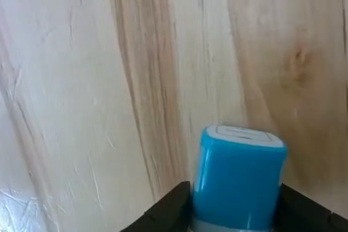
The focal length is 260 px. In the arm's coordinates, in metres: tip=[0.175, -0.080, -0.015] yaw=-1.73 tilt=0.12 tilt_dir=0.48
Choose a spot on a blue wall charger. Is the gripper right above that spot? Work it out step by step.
Blue wall charger: at (238, 187)
Where the gripper would land: (231, 190)
Offset right in the image ≈ 0.001 m
Offset up in the image ≈ 0.014 m
Image right, in the arm's axes = (cos(yaw), sin(yaw)) = (cos(-1.73), sin(-1.73)) = (-0.159, -0.987)
Image up, in the arm's axes = (-sin(yaw), cos(yaw)) = (0.987, -0.159)
Move = offset right × image right + offset up × image up = 0.001 × (-0.159, -0.987) + 0.014 × (0.987, -0.159) = (0.014, -0.003) m
Goal = tip + move = (0.175, -0.080) + (0.014, -0.003) = (0.189, -0.083) m
Length of the move = √(0.014² + (-0.003)²) = 0.014 m
Lined up (within 0.02 m)? 0.014 < 0.02, so yes
